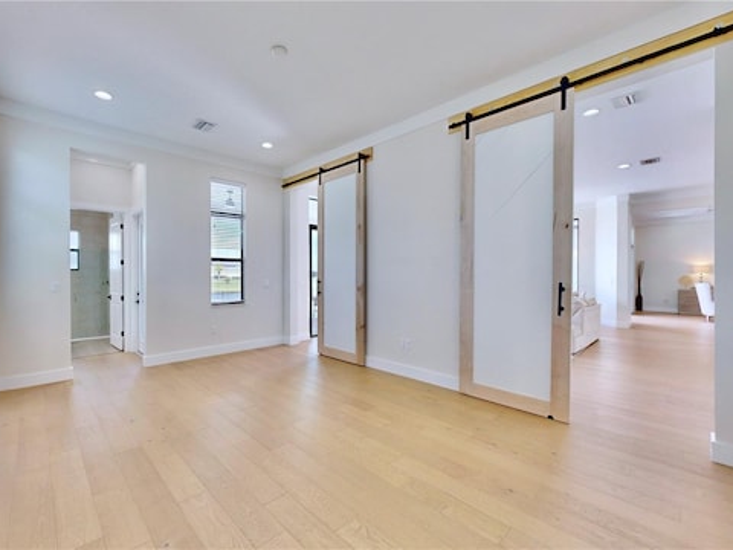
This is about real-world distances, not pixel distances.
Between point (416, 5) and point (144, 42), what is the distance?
6.55ft

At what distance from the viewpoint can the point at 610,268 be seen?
856 centimetres

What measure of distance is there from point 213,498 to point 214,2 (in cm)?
297

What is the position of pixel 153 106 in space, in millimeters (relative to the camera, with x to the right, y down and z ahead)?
(-2225, -1749, 3575)

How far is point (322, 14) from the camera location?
7.92ft

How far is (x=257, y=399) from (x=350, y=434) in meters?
1.14

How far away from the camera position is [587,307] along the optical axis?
19.9 ft

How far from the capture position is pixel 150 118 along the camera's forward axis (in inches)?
152

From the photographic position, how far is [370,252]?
4.60 m

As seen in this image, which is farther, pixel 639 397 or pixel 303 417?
pixel 639 397

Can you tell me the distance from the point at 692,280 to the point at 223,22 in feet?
43.7

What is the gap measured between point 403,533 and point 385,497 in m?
0.28

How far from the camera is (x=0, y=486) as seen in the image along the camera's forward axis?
1877 mm

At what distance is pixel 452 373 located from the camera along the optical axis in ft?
12.4

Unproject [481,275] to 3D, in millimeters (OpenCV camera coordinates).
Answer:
(1081, 8, 3528)

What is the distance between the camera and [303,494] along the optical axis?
1924 millimetres

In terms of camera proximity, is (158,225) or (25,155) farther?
(158,225)

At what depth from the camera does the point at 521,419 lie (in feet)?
9.98

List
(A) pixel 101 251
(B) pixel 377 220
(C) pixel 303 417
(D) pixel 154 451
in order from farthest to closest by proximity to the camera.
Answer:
1. (A) pixel 101 251
2. (B) pixel 377 220
3. (C) pixel 303 417
4. (D) pixel 154 451

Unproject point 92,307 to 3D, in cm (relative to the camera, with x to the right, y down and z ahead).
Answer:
(-511, 61, 631)

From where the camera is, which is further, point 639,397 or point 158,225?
point 158,225

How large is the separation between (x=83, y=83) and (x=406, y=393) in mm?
4209

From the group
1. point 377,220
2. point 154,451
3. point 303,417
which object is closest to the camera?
point 154,451
